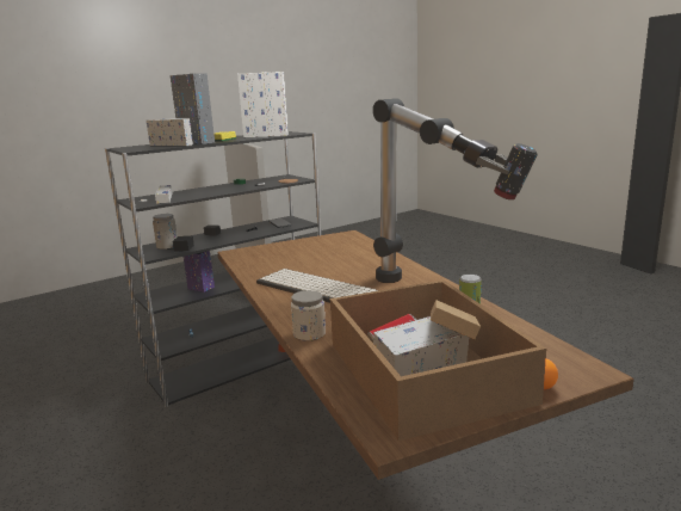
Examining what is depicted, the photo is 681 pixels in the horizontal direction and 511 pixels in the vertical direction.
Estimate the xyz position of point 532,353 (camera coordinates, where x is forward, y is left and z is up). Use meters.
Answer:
(0.986, -0.353, -0.181)

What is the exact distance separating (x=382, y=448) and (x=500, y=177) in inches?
28.44

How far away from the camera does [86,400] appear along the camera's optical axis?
233.5 cm

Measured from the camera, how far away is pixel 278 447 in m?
1.968

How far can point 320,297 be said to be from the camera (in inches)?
52.03

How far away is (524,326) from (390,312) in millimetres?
344

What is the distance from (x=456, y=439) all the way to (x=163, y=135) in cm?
167.7

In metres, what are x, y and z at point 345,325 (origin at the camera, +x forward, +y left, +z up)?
(1.178, -0.011, -0.153)

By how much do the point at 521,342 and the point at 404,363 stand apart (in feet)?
0.760

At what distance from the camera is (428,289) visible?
4.394 ft

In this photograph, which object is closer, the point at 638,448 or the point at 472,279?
the point at 472,279

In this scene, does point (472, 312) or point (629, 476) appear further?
point (629, 476)

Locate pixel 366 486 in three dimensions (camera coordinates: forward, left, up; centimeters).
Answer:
(175.2, -8.6, -75.1)

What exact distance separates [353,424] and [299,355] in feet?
0.996

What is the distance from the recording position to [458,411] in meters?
0.970

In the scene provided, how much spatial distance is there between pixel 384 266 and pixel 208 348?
1.402m

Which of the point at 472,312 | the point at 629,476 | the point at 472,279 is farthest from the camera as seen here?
the point at 629,476

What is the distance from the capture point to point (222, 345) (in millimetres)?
2769

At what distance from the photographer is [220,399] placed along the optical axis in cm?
229.1

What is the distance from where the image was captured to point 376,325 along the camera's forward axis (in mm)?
1321

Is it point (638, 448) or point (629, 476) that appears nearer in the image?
point (629, 476)

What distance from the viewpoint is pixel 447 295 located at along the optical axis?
4.343ft

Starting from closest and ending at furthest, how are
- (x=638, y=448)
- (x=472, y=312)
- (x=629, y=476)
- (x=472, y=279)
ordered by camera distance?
(x=472, y=312), (x=472, y=279), (x=629, y=476), (x=638, y=448)
